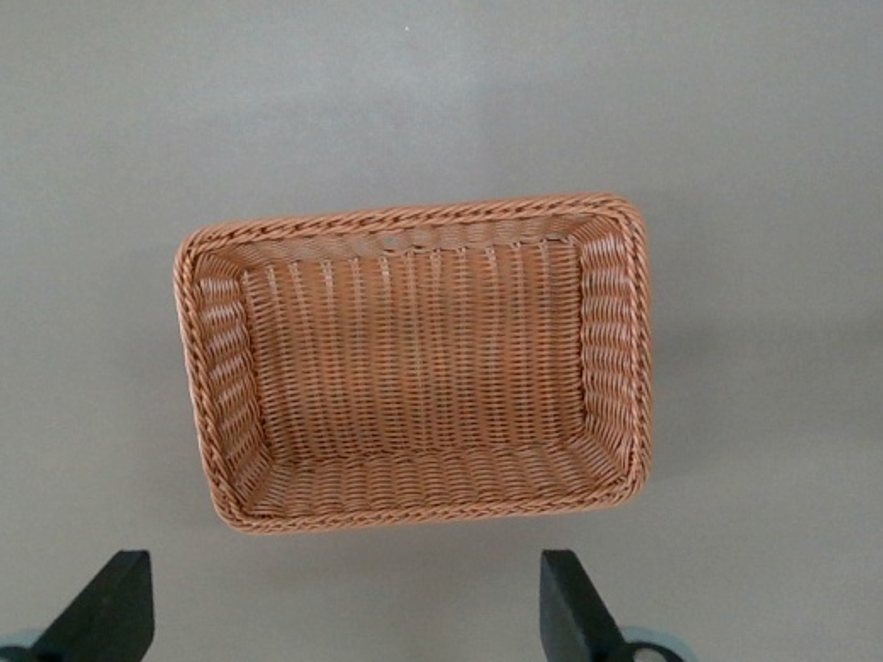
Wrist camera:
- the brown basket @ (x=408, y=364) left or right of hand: right
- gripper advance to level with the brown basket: 15.2 inches
